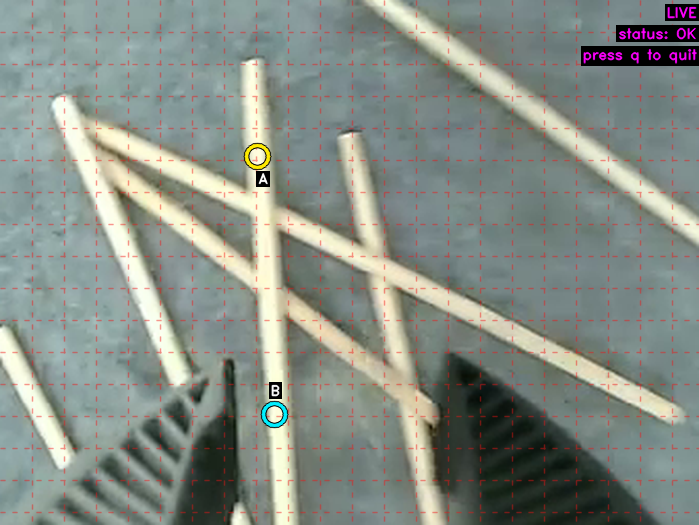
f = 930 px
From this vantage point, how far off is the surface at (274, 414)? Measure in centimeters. I'd estimate 27 cm.
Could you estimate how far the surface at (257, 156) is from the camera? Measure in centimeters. Maybe 27 cm.
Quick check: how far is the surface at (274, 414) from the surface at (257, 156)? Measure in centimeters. About 7 cm.
